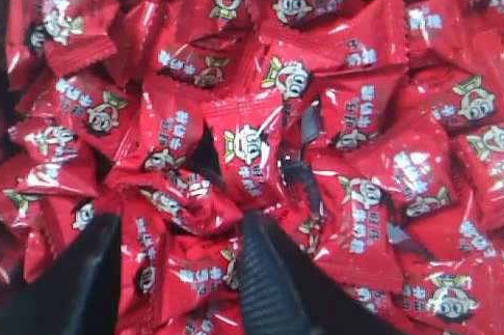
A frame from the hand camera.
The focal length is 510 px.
Estimate the vertical offset, in the tool frame, from the end-effector axis to the red candy located at (487, 149).
Answer: Up: 0.003 metres.
Distance the end effector must still advance to draw level with the red candy located at (487, 149)?
Answer: Approx. 0.046 metres.
To center the gripper on the red candy located at (487, 149), go left or right?
Answer: Right.
